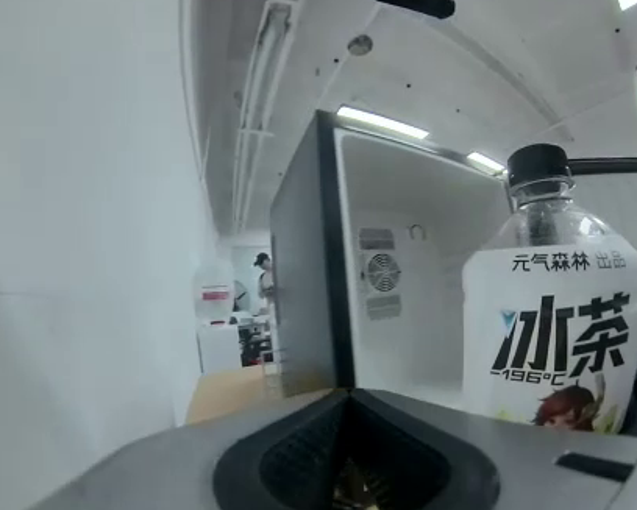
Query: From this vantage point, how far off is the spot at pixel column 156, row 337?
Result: Estimated at 1.12 m.
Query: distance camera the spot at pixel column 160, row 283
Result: 1.29 m.
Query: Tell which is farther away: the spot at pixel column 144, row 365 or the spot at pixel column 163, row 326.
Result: The spot at pixel column 163, row 326 is the farther one.
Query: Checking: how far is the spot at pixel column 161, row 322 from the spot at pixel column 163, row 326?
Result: It's about 0.04 m.
